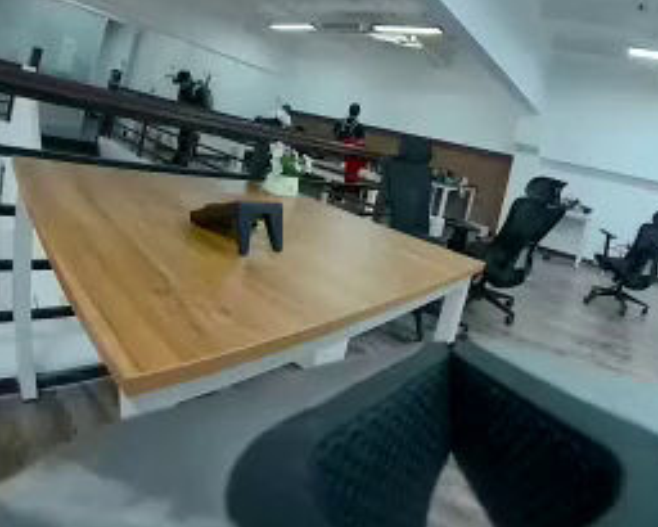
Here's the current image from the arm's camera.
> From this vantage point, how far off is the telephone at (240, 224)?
About 0.78 m
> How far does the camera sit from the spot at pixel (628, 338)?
About 2.58 m
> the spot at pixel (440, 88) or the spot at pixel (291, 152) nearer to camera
The spot at pixel (291, 152)
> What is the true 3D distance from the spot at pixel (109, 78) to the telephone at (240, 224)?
About 6.43 m
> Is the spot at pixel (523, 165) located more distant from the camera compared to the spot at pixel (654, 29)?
Yes
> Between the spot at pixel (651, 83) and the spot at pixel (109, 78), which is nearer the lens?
The spot at pixel (651, 83)
